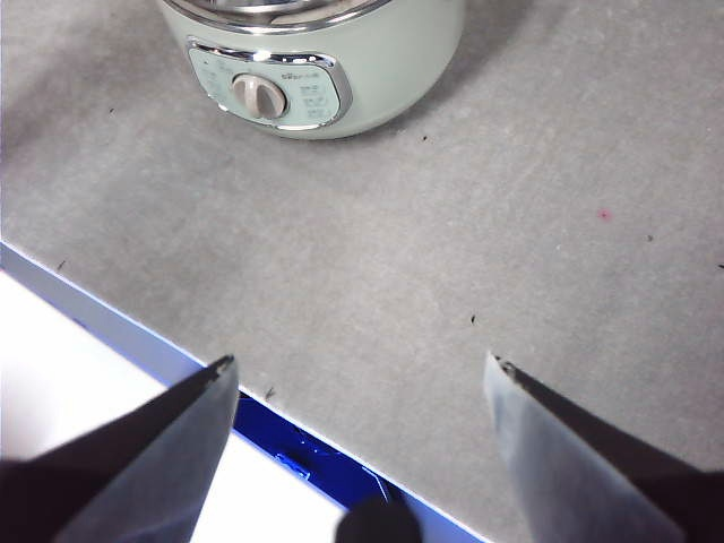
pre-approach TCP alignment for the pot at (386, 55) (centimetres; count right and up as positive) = (1.1, 8.3)
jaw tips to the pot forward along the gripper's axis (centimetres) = 27.3
